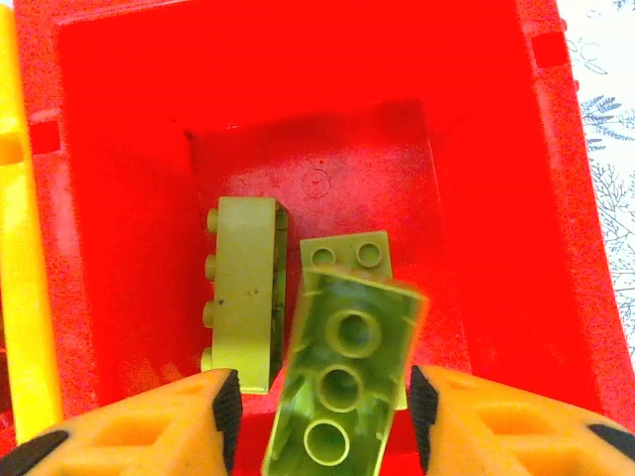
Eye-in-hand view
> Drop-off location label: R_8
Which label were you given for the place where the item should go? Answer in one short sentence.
The item should go to the location labelled R_8.
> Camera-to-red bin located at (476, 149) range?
Approx. 11.7 centimeters
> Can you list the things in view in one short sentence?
I see three olive-green toy bricks, a red bin, a yellow strip, a white patterned surface and my orange and black gripper fingers.
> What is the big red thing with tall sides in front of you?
A plastic bin
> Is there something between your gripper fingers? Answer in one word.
Yes
